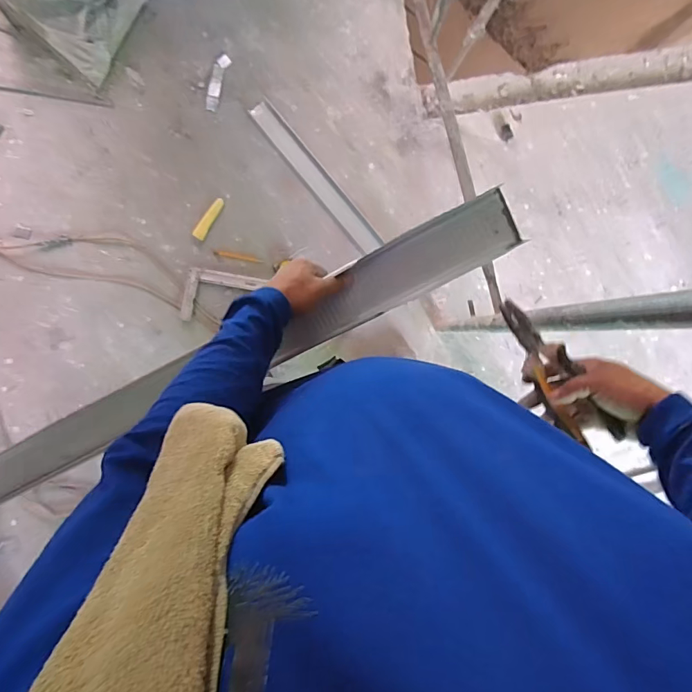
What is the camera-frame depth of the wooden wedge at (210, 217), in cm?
130.4
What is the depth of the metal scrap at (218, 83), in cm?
131.0
